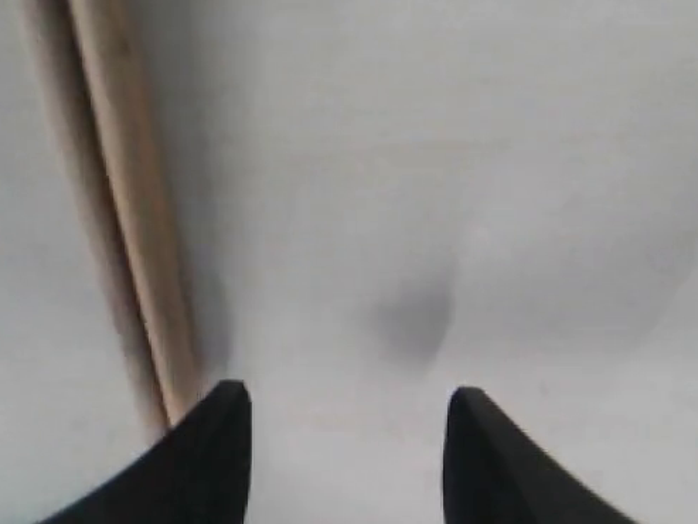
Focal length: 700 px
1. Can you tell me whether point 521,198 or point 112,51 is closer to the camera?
Point 112,51.
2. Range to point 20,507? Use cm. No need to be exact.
18cm.
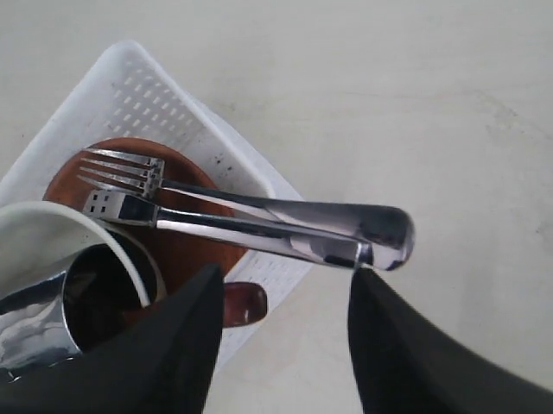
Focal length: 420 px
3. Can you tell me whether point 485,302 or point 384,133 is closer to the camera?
Point 485,302.
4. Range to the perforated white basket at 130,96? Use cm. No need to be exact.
25cm.
